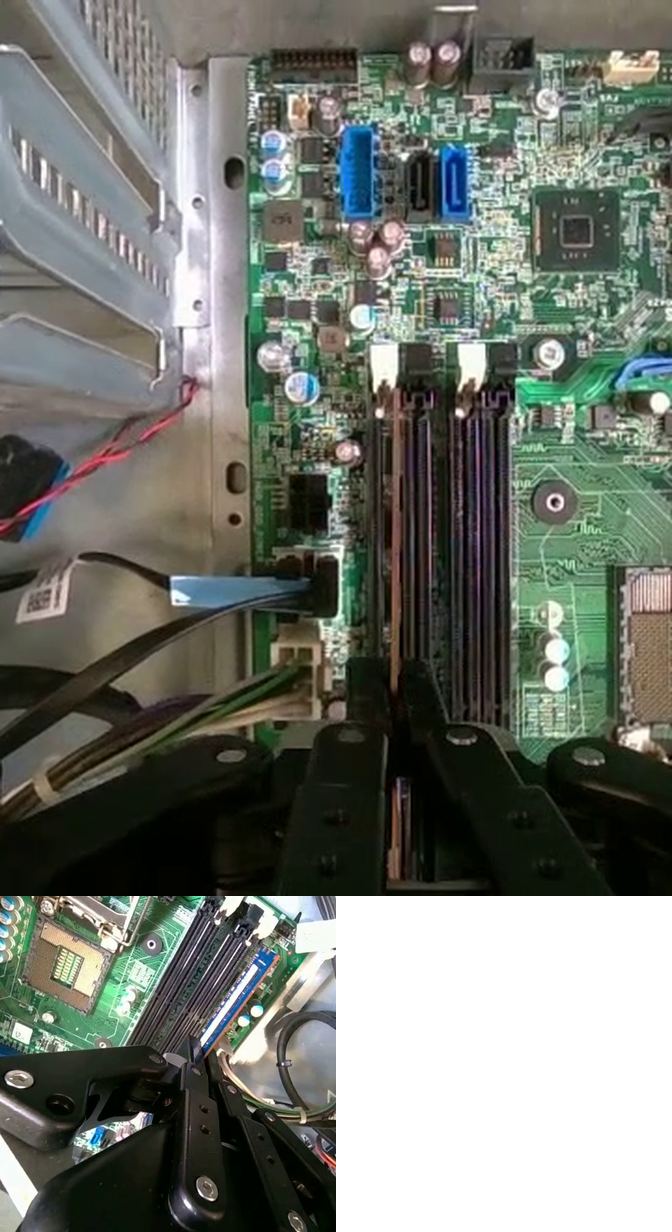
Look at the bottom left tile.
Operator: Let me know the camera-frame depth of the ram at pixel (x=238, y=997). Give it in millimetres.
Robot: Roughly 137 millimetres.
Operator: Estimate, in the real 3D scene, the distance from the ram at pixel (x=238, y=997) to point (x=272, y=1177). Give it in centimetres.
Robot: Roughly 9.1 centimetres in a straight line.
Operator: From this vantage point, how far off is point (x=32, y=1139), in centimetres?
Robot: Depth: 6.7 centimetres.
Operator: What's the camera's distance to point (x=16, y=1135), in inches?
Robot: Somewhere near 2.7 inches.
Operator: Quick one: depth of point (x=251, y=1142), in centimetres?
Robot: I'd say 8.5 centimetres.
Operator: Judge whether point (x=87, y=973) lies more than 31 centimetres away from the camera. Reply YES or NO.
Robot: NO
